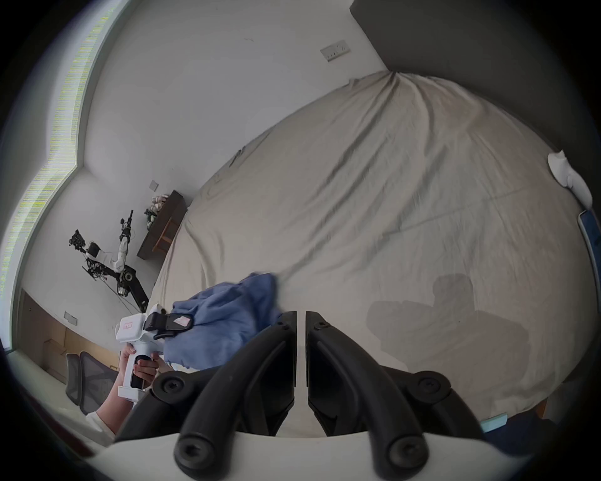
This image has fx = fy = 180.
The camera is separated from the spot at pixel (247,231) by 495 mm.
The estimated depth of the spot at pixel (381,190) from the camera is 286 mm.
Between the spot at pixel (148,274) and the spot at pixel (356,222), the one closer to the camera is the spot at pixel (356,222).
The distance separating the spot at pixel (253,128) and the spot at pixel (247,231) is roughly 1117 mm.
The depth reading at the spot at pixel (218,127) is 1151 mm.
